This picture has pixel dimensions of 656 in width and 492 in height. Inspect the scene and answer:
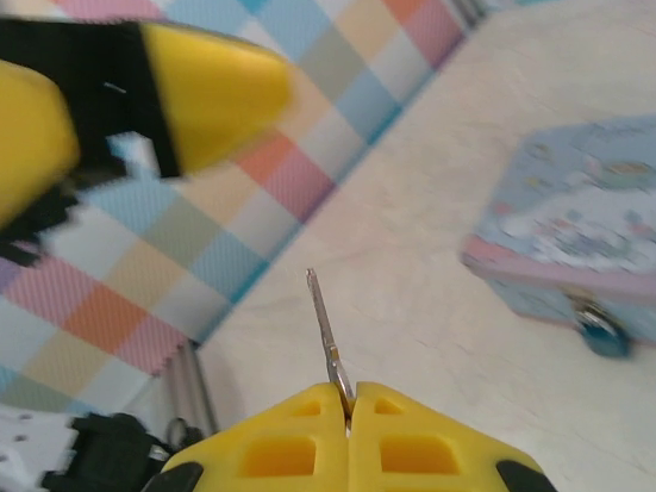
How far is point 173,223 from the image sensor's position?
712 millimetres

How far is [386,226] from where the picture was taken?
0.566m

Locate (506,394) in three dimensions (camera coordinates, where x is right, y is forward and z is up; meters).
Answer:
(0.126, 0.329, -0.105)

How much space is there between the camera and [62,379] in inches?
28.27

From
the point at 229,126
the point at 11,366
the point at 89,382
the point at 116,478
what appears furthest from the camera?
the point at 89,382

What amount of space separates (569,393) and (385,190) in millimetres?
373

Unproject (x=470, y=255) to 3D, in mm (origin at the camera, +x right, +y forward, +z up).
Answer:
(100, 326, -7)

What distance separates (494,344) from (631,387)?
100 mm

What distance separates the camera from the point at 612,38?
48.4 cm

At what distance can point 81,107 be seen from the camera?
0.169m

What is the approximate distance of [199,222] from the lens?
0.727 metres

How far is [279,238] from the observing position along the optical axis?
0.787 m

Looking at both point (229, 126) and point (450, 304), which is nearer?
point (229, 126)

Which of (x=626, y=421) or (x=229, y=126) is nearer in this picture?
(x=229, y=126)

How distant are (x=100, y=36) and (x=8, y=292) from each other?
61.4 cm

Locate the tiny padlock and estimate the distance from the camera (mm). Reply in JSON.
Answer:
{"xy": [601, 334], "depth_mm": 280}

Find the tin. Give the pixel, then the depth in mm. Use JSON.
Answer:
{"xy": [631, 209], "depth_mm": 259}

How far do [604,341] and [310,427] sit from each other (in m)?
0.272

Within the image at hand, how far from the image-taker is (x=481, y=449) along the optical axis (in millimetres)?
67
